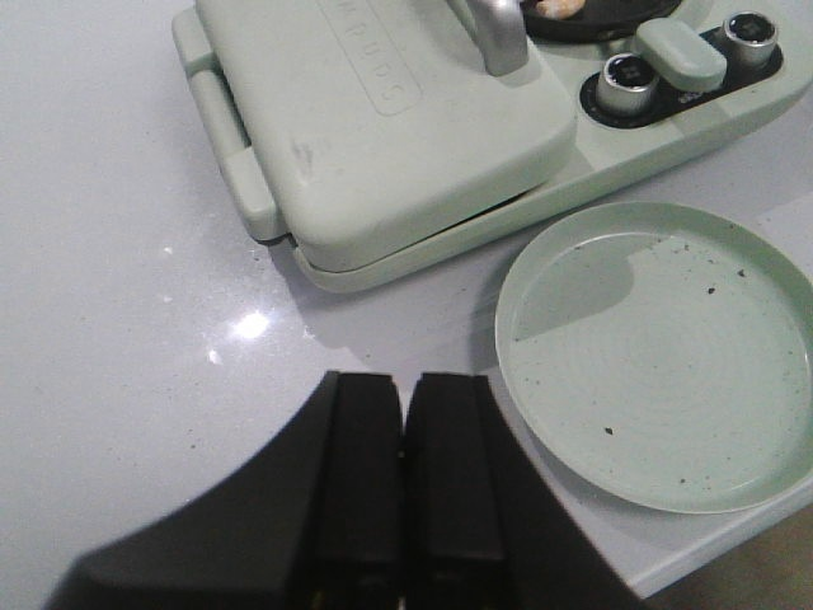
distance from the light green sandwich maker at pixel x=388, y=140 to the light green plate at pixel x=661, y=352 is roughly 0.20 m
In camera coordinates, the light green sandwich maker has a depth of 0.33 m.
